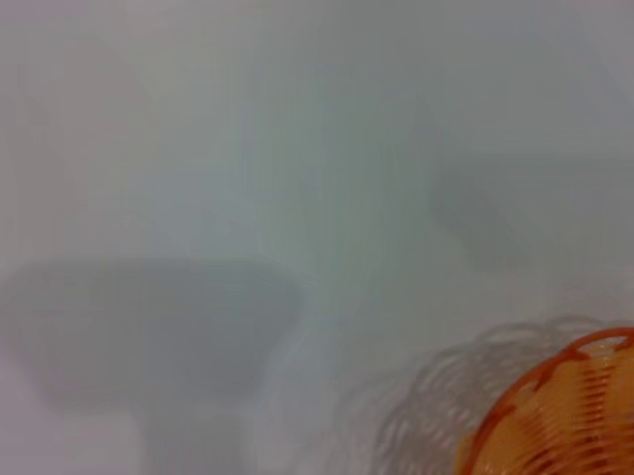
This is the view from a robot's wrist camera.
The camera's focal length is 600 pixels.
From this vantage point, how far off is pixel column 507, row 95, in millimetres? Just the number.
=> 287
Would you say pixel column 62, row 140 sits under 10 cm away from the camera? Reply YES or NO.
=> NO.
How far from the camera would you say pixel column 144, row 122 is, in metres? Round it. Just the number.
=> 0.24
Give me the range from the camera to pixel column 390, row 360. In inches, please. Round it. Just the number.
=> 9
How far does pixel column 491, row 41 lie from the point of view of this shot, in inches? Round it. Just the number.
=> 12
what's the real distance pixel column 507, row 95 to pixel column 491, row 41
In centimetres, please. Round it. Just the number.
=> 3
